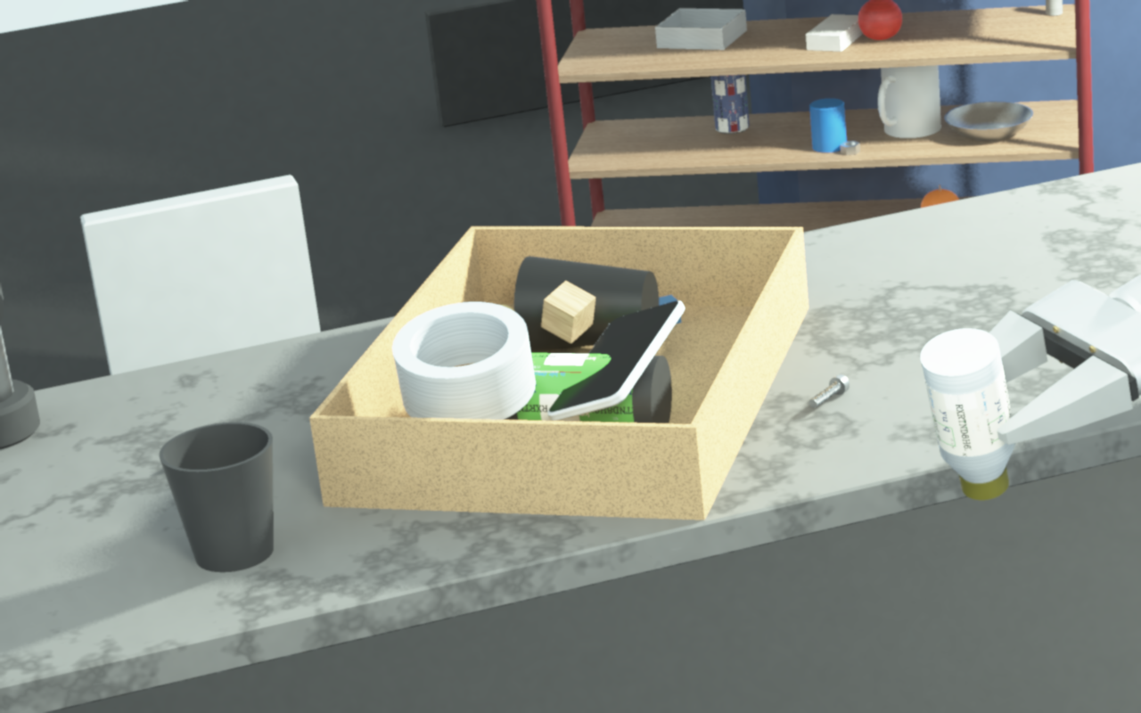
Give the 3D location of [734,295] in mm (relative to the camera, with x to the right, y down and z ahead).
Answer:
(143, -53, 2231)

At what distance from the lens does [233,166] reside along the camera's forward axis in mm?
5102

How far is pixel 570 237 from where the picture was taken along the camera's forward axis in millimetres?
2251

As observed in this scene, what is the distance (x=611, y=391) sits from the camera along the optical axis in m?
1.93

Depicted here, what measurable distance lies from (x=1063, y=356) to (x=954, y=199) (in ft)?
7.61

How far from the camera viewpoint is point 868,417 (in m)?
2.00

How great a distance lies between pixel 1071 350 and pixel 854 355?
1.695ft

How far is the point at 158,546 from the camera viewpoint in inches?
75.80

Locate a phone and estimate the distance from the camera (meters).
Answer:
(625, 363), 1.970 meters

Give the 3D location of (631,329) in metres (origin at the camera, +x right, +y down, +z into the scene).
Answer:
(0.048, -0.022, 2.026)

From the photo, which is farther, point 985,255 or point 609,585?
point 609,585

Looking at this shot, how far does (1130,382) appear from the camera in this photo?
156.7 centimetres

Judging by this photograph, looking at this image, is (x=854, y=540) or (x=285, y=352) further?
(x=854, y=540)

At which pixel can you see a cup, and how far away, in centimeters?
(224,493), 183.9 centimeters

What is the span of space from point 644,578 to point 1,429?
4.489 ft

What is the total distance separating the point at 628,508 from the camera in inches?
74.24

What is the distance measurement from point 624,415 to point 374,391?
8.30 inches

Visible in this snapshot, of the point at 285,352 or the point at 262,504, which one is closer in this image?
the point at 262,504

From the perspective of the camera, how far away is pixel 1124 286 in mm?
1628
